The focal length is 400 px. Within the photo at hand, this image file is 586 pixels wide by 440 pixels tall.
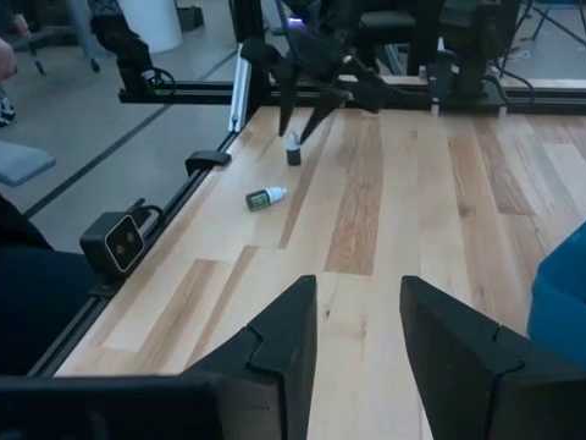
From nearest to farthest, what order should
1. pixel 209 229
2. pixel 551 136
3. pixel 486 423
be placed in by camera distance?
pixel 486 423 → pixel 209 229 → pixel 551 136

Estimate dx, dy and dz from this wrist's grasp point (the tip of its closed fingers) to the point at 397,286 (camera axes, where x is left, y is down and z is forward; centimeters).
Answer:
(-7.7, 4.1, 24.5)

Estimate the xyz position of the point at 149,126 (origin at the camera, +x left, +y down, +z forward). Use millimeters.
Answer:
(975, -639, 2792)

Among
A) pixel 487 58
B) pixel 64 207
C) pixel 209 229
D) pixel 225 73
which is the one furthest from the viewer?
pixel 225 73

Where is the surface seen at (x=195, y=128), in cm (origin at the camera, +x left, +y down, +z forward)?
(64.1, -60.6, 270.3)

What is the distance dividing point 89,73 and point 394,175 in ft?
13.798

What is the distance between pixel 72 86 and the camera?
3638 mm

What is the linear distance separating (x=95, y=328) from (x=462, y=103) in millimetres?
596

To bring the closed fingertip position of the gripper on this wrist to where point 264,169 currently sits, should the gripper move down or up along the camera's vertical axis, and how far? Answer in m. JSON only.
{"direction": "up", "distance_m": 0.088}

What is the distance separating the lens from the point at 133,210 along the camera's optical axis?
1.329ft

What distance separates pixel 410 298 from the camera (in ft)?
0.306

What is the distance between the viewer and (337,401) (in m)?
0.274

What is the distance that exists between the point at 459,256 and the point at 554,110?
1.371 feet

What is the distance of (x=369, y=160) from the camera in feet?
1.772

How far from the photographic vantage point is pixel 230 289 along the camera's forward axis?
0.371 meters

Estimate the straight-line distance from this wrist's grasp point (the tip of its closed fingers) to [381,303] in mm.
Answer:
245

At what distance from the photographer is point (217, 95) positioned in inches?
29.64

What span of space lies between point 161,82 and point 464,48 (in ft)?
1.832

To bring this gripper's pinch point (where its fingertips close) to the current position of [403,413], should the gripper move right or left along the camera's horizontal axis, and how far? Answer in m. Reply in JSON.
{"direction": "right", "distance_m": 0.057}

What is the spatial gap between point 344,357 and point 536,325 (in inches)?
5.78

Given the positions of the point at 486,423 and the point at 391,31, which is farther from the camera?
the point at 391,31

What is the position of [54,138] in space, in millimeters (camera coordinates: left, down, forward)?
(1570, -536, 2725)

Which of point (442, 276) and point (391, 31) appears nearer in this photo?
point (442, 276)

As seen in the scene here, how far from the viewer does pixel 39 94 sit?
11.503 feet

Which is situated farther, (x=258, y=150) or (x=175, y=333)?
(x=258, y=150)

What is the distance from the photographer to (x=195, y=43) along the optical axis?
424.2 cm

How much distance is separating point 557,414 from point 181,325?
330mm
